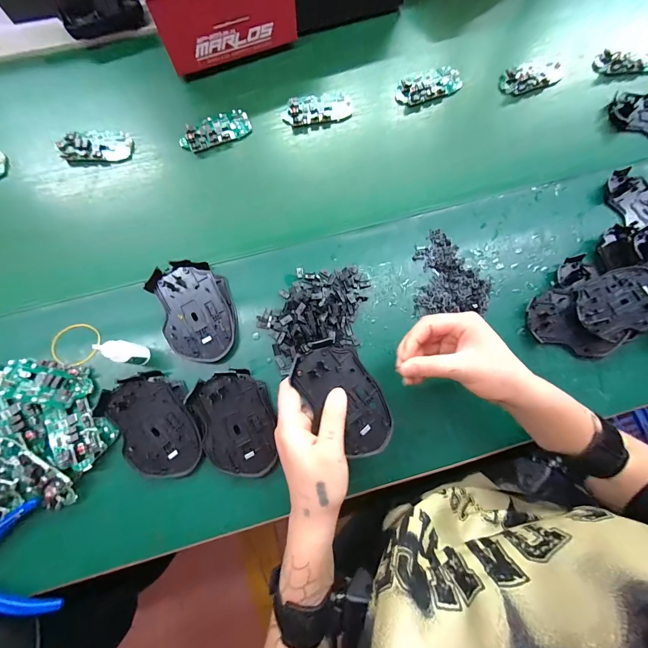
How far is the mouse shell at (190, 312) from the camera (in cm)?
36.0
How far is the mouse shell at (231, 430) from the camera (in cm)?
33.0
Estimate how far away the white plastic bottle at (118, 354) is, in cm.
33.1
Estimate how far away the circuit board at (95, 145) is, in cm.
42.9
